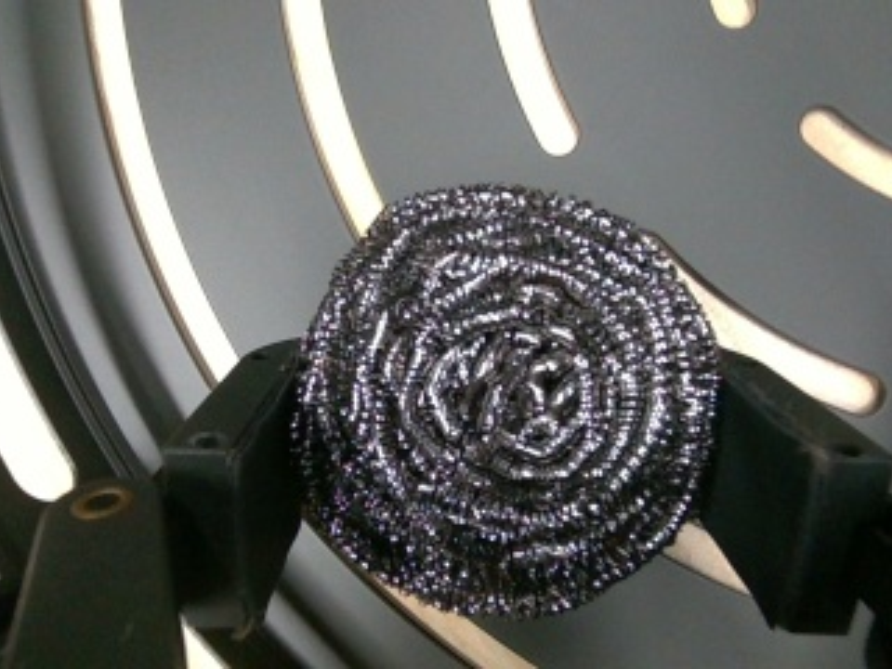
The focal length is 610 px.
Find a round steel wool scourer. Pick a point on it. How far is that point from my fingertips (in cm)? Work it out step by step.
Where the fingertips would meet: at (481, 380), depth ~ 11.2 cm
Round steel wool scourer: at (511, 349), depth ~ 6.4 cm
Forward = object depth - fingertip depth = 6.4 - 11.2 = -4.8 cm
Right of the fingertips ~ -0.1 cm
Down from the fingertips ~ -0.7 cm
Straight-line distance = sqrt(forward**2 + right**2 + down**2) = sqrt((-4.8)**2 + (-0.1)**2 + (-0.7)**2) = 4.9 cm
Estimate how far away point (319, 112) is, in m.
0.119
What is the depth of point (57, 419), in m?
0.125
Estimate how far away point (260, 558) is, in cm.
7.1
